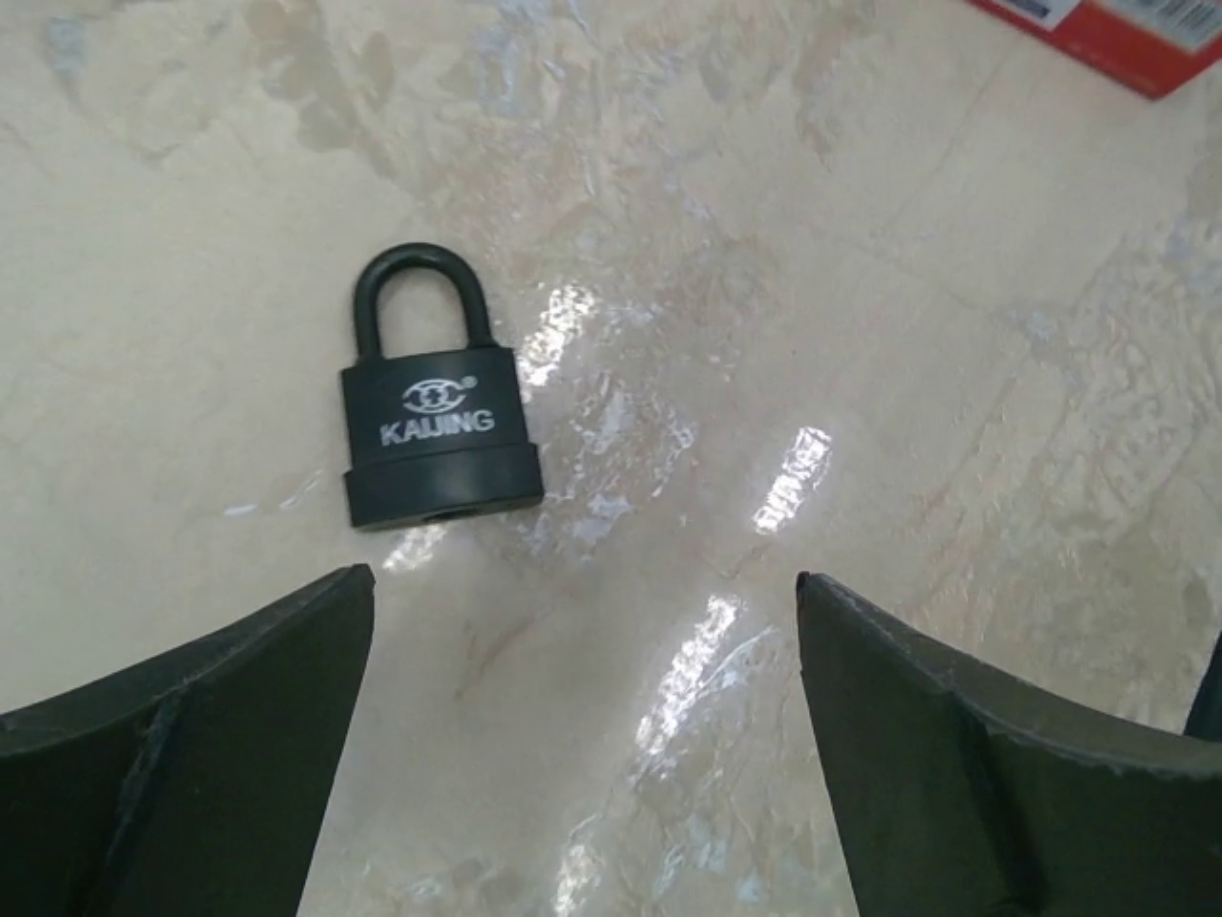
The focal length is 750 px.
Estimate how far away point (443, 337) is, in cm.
24.5
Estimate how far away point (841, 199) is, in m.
0.275
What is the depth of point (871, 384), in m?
0.268
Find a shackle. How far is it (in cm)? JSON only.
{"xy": [409, 256], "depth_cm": 23.4}
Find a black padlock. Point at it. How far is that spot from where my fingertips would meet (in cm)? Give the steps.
Where the fingertips would meet: pixel (581, 587), depth: about 14.8 cm
Black padlock: pixel (440, 440), depth: about 21.4 cm
Ahead = object depth - fingertip depth = 21.4 - 14.8 = 6.6 cm
Right of the fingertips: about -4.4 cm
Down from the fingertips: about -3.1 cm
Straight-line distance = sqrt(ahead^2 + right^2 + down^2) = sqrt(6.6^2 + (-4.4)^2 + (-3.1)^2) = 8.5 cm
